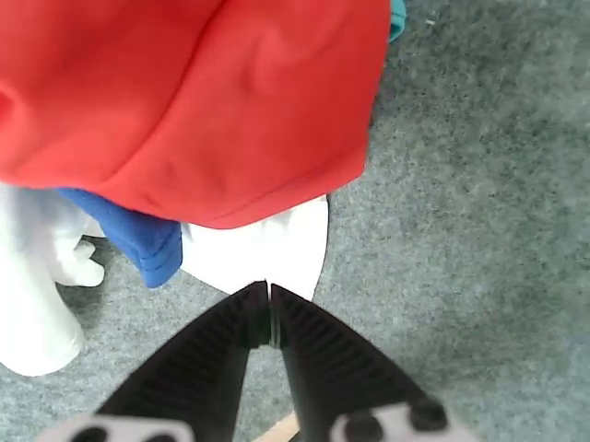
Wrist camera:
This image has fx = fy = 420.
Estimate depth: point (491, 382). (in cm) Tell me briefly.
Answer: Looks like 23.8 cm.
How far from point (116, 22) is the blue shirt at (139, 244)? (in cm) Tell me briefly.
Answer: Approximately 7.2 cm.
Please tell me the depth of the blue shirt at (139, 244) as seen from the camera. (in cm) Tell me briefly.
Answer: Roughly 13.4 cm.
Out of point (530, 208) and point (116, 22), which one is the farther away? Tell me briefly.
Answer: Farther: point (530, 208)
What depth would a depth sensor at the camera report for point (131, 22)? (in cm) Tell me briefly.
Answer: Point (131, 22) sits about 8.5 cm away.
